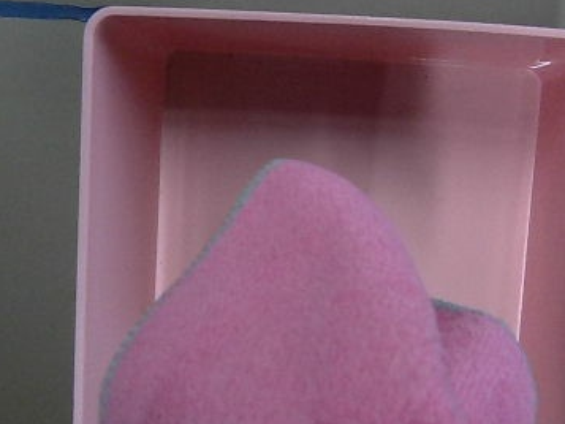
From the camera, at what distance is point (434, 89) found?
16.89 inches

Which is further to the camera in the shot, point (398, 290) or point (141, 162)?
point (141, 162)

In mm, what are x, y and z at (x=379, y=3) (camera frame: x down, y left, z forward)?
(-124, -57, 427)

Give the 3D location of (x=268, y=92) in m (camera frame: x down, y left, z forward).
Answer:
(-0.072, 0.009, 0.438)

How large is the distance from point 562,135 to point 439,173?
3.06 inches

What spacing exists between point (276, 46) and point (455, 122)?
0.380 ft

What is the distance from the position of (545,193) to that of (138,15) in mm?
240

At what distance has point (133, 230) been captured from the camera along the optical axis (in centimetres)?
41.7

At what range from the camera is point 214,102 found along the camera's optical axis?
0.442 m

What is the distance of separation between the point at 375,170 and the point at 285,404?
0.899 ft

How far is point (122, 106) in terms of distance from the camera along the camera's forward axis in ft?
1.257

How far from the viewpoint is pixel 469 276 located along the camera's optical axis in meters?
0.442

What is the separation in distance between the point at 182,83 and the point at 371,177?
0.418 ft

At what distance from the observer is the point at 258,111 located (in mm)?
440

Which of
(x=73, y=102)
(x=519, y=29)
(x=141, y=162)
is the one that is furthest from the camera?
(x=73, y=102)

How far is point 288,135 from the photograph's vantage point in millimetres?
441

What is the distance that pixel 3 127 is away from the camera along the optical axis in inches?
18.06

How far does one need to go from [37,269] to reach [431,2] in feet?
0.960

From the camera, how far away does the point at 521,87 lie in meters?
0.424

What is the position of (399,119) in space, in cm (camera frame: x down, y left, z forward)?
(-5.6, -7.0, 43.3)

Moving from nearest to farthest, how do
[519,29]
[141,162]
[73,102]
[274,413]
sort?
[274,413] < [519,29] < [141,162] < [73,102]

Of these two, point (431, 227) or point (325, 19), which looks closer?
point (325, 19)

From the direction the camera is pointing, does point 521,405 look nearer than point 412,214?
Yes
